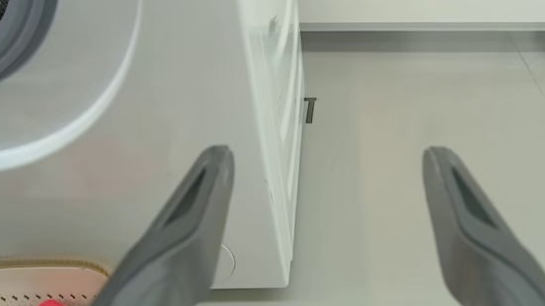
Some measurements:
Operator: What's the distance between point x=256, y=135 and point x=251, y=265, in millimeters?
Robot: 172 mm
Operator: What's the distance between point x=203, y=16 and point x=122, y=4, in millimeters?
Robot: 62 mm
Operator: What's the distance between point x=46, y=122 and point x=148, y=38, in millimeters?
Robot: 141 mm
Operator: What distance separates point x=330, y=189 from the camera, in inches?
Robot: 27.0 in
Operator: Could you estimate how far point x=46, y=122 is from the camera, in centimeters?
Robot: 42.1 cm
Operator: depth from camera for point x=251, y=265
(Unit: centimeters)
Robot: 51.0 cm
